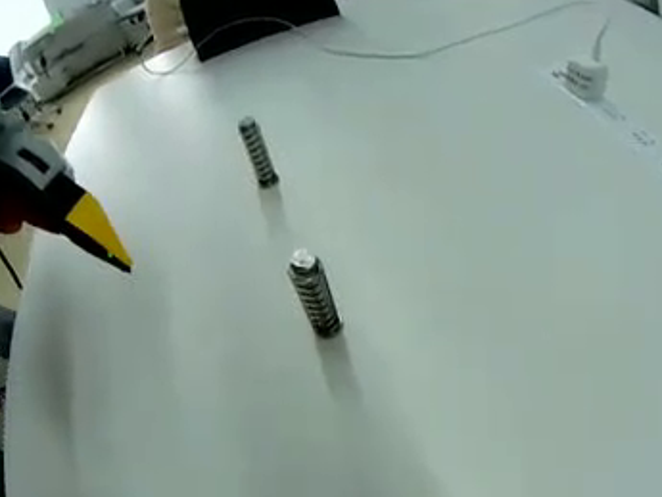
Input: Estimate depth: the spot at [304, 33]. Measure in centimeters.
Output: 54.0 centimeters, roughly.
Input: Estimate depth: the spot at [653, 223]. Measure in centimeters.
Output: 22.3 centimeters, roughly.
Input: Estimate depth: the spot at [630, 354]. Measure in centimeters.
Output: 17.0 centimeters, roughly.
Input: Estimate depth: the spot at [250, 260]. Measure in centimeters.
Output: 26.0 centimeters, roughly.
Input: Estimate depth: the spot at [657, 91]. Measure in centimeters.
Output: 34.7 centimeters, roughly.
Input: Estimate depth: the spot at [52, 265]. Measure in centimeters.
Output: 31.6 centimeters, roughly.
